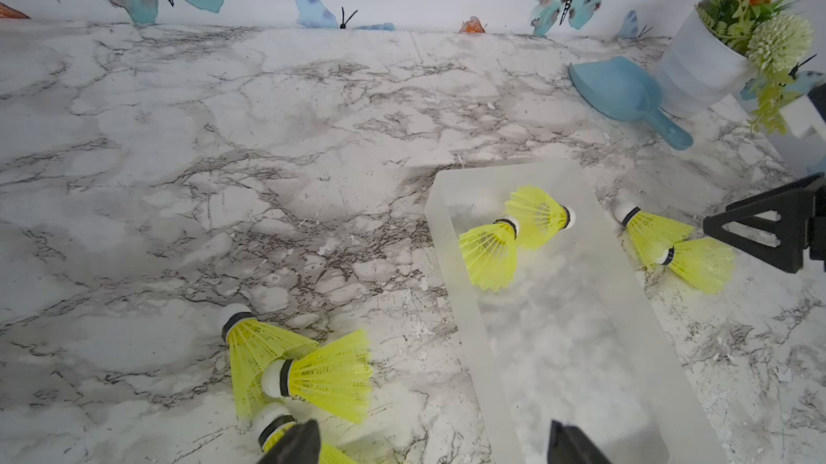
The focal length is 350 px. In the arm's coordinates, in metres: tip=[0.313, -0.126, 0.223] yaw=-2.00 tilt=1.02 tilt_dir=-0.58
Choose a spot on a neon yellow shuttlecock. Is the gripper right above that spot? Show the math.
Neon yellow shuttlecock: pixel (543, 216)
Spot straight below the gripper: (368, 453)
Gap right in the image ≈ 0.157 m
Gap up in the image ≈ 0.197 m
Image right, in the arm's axes = (cos(yaw), sin(yaw)) = (cos(-2.00), sin(-2.00)) = (-0.416, -0.909)
Image up, in the arm's axes = (-sin(yaw), cos(yaw)) = (0.909, -0.416)
Move = gap right × image right + gap up × image up = 0.157 × (-0.416, -0.909) + 0.197 × (0.909, -0.416) = (0.114, -0.225) m
Goal = tip + move = (0.313, -0.126) + (0.114, -0.225) = (0.427, -0.351) m
Length of the move = √(0.114² + (-0.225)²) = 0.252 m
Lined up (within 0.02 m)? 0.252 ≥ 0.02, so no
